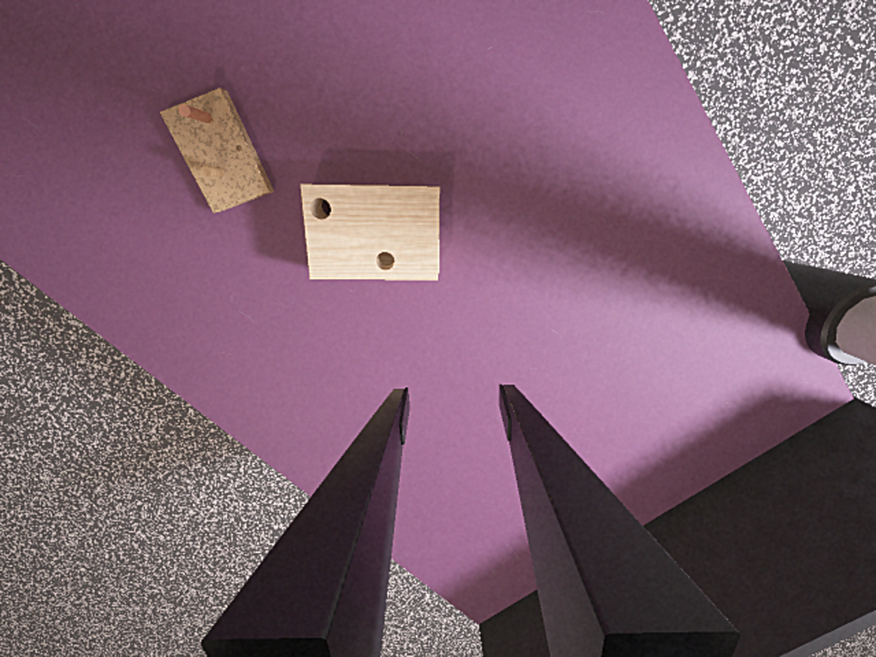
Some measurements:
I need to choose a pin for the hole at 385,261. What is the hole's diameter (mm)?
16

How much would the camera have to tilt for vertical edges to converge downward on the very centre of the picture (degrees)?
21

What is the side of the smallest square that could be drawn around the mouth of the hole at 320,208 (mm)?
17

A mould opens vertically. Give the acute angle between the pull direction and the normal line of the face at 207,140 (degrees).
0

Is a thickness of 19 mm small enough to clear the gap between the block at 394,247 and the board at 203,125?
yes

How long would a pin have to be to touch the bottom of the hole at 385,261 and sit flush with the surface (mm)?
21

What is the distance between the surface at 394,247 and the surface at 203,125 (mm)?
178

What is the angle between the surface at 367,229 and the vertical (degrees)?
90

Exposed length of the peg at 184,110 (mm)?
31

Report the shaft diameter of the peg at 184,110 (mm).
8

